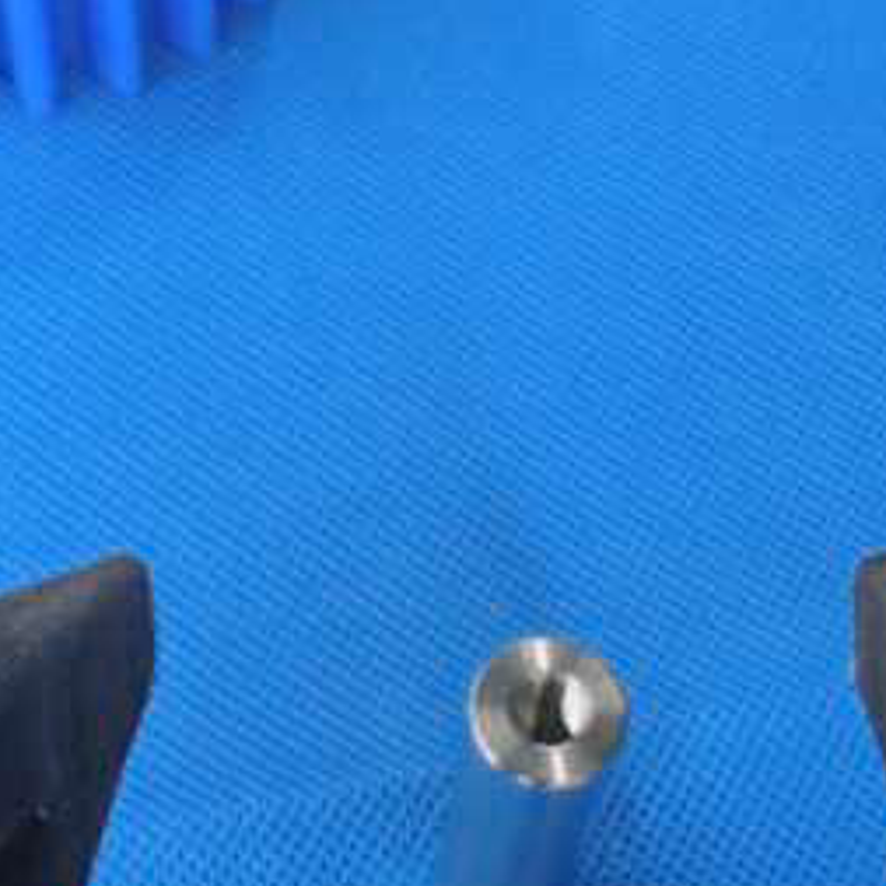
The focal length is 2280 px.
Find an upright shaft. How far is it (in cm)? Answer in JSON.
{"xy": [530, 793], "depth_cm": 17.3}
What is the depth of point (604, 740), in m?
0.174
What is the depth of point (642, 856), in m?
0.220
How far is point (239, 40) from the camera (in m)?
0.264
